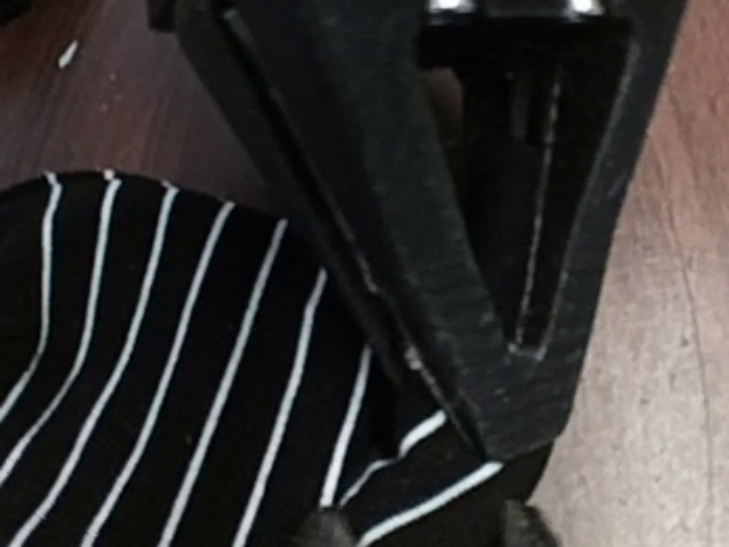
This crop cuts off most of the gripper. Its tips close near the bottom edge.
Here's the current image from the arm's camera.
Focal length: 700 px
- the sock near column 128, row 387 depth estimate: 11.2 centimetres
- L/R of the sock near column 128, row 387 w.r.t. gripper: left
- in-hand camera vertical offset from the gripper axis to the sock near column 128, row 387: 0.6 centimetres up
